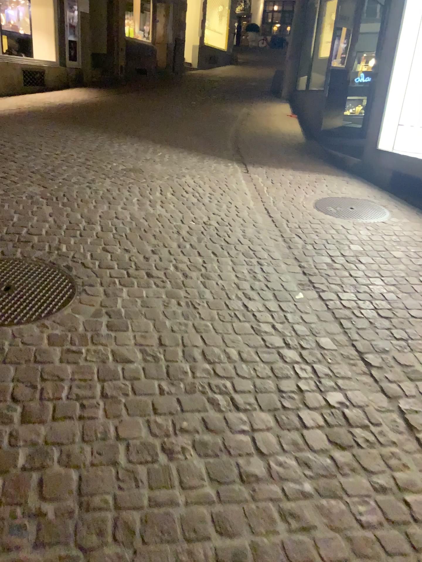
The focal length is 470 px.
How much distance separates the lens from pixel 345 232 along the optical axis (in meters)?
3.88

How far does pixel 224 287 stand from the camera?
280 centimetres

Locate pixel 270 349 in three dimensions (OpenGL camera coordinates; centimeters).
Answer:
(30, -37, -231)

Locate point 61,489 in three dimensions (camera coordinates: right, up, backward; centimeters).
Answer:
(-46, -66, -144)

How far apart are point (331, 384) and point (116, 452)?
1.03 m

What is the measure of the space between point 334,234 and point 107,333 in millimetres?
2289

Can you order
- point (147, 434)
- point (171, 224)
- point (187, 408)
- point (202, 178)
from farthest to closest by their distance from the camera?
point (202, 178)
point (171, 224)
point (187, 408)
point (147, 434)

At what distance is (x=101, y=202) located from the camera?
368cm

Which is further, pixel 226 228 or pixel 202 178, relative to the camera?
pixel 202 178

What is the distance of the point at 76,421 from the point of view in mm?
1686

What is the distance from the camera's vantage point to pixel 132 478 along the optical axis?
151 centimetres

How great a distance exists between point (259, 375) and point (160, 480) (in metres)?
0.73

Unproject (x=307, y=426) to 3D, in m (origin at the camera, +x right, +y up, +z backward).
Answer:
(0.39, -0.60, -1.87)

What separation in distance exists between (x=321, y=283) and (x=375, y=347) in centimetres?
68

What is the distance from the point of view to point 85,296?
2.45m

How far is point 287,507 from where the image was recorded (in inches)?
59.5

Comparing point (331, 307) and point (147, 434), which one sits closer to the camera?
point (147, 434)

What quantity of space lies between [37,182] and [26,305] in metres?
1.88

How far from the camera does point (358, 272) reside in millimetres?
3221

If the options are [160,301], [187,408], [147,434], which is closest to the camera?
[147,434]

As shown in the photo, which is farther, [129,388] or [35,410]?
[129,388]

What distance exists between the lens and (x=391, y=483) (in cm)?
168

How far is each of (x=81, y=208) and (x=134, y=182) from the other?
34.7 inches
